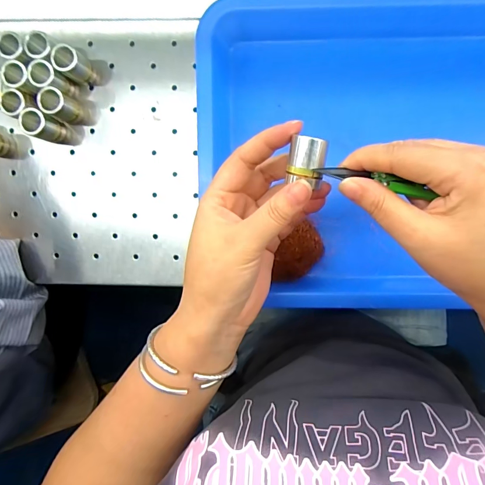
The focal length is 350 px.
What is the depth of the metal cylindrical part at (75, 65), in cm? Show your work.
Edges: (52, 50), (99, 82)
Physical size ≈ 5.1 cm
Apparent size = √((99 − 52)² + (82 − 50)²) = 57 px
Depth = focal length × physical size ÷ apparent size = 350 × 5.1 ÷ 57 = 31.3 cm
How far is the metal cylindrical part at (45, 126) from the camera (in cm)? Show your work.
Edges: (19, 114), (78, 144)
Physical size ≈ 6.0 cm
Apparent size = √((78 − 19)² + (144 − 114)²) = 66 px
Depth = focal length × physical size ÷ apparent size = 350 × 6.0 ÷ 66 = 31.8 cm
